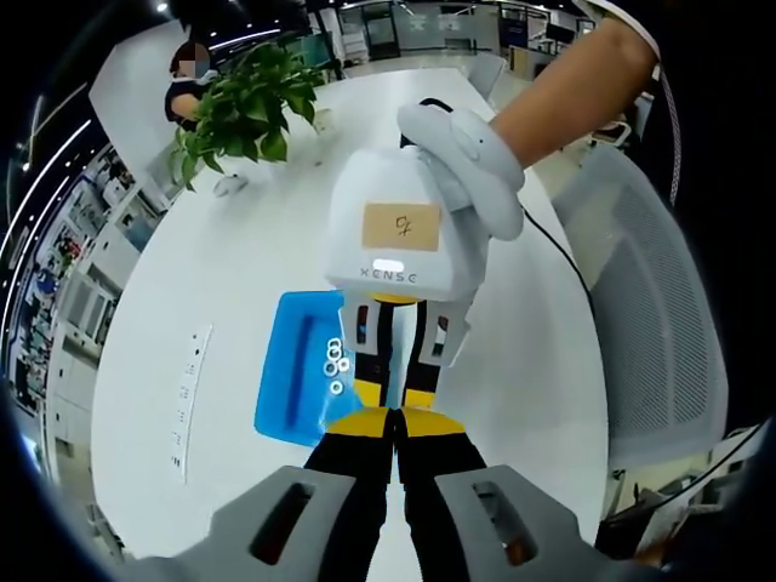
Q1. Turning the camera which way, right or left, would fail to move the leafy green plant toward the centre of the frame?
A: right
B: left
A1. A

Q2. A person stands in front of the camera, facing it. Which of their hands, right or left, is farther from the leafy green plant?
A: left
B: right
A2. A

